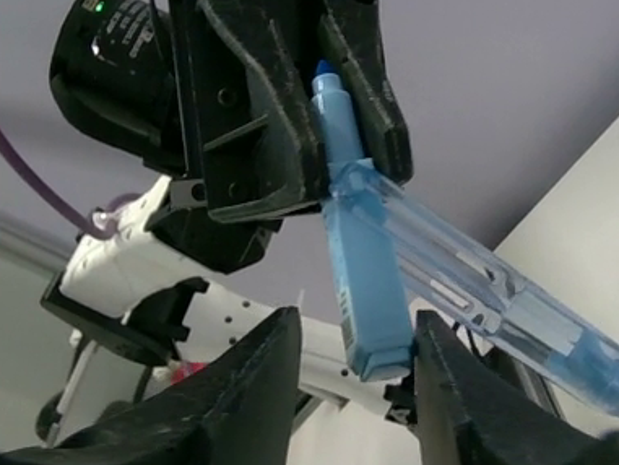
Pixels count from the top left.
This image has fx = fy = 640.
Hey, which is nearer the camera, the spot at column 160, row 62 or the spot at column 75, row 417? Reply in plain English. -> That would be the spot at column 160, row 62.
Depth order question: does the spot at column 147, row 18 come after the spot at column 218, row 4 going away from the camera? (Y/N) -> Y
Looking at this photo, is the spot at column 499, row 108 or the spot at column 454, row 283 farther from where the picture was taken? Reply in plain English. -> That would be the spot at column 499, row 108.
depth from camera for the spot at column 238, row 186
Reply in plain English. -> Somewhere near 0.203 metres.
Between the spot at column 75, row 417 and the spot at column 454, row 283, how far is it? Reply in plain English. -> I get 0.922 metres.
